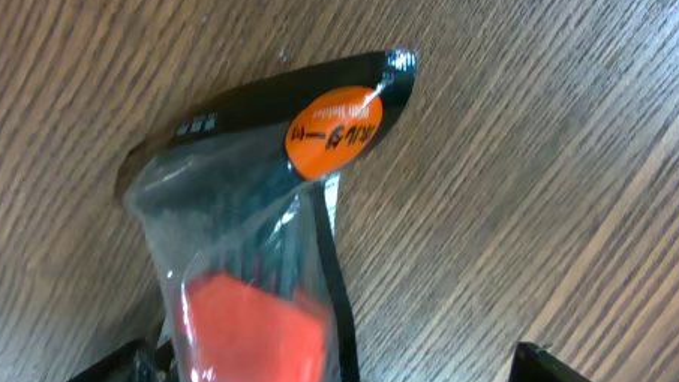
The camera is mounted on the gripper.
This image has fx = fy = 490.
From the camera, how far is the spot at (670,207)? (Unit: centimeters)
13.4 cm
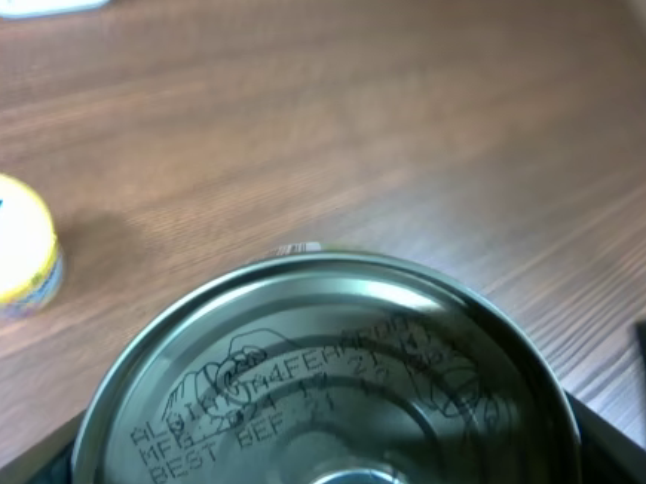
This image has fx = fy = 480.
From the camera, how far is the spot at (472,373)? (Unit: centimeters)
8.1 cm
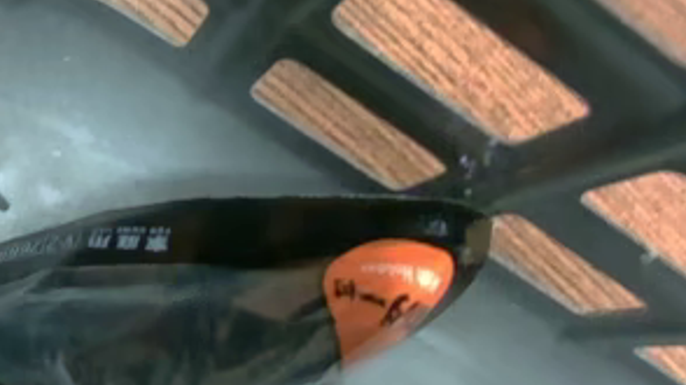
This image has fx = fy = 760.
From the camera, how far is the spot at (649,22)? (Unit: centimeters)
6.8 cm
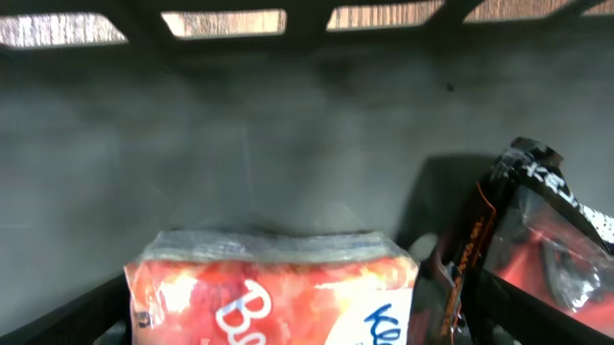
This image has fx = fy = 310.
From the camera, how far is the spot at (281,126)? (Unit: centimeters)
9.6 cm
